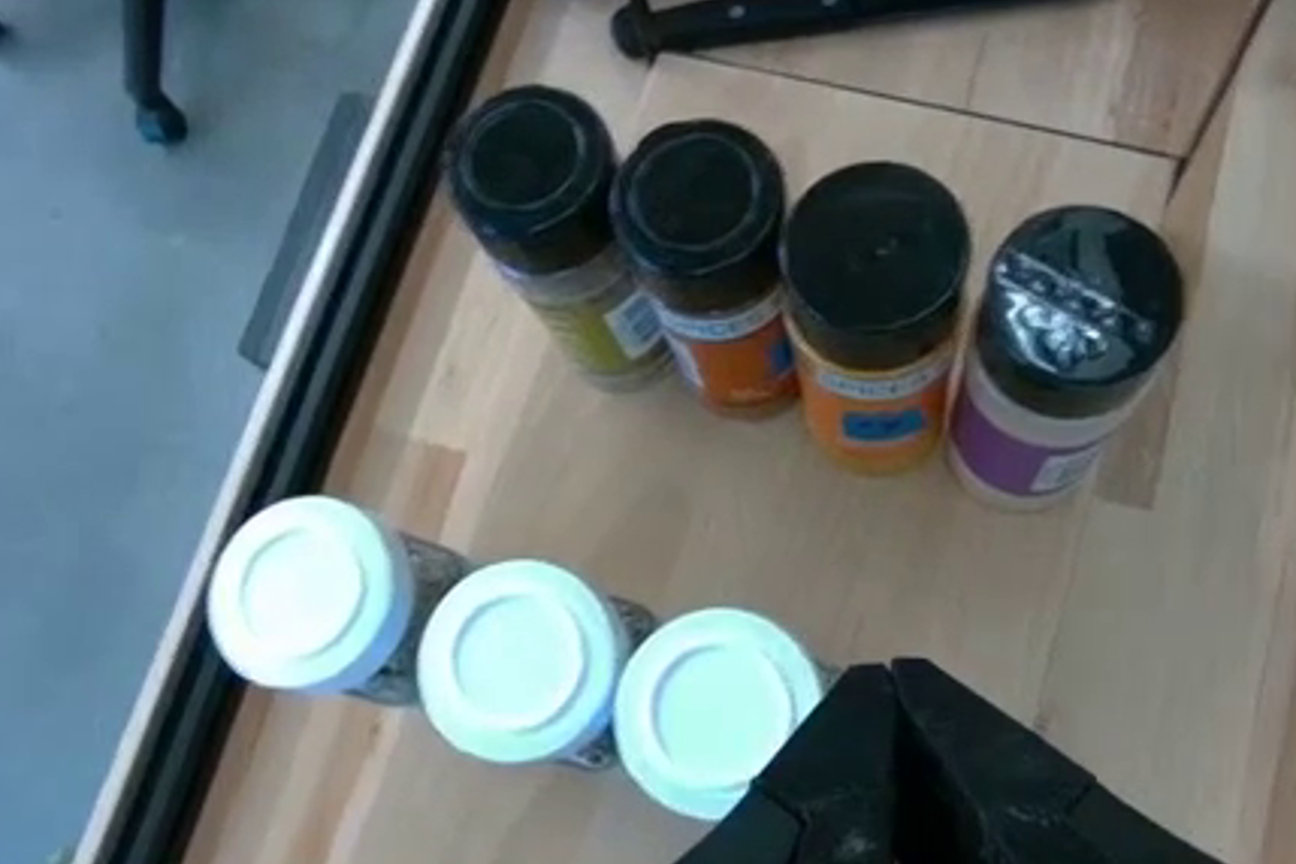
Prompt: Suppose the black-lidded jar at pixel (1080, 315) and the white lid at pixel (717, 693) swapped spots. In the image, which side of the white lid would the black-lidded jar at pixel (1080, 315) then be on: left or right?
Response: Left

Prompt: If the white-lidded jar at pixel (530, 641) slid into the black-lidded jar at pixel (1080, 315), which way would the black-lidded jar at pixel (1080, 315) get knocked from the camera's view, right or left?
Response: Right

